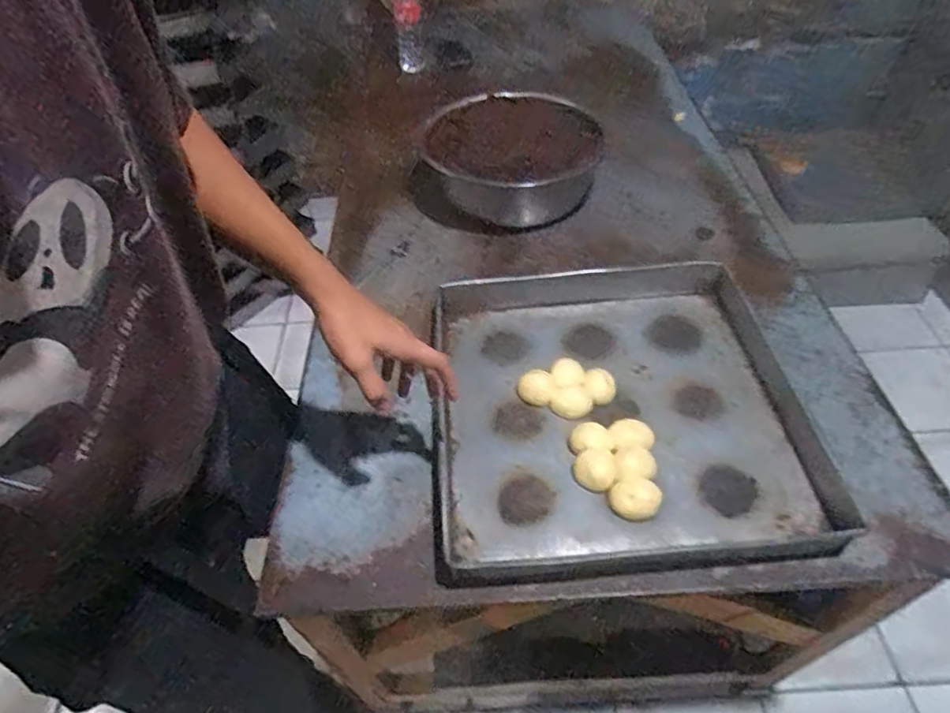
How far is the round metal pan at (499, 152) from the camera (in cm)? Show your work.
Edges: (419, 154), (603, 154)
True size ≈ 35.9 cm
Apparent size = 603 − 419 = 184 px
Focal length ≈ 580 px
Depth = focal length × true size ÷ apparent size = 580 × 35.9 ÷ 184 = 113.2 cm
